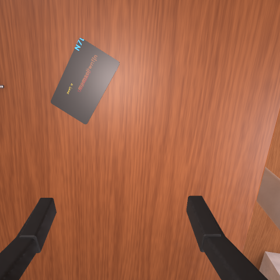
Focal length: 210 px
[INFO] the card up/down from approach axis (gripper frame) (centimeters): up by 5.2
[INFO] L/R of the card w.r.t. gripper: left
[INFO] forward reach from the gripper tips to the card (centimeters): 14.8
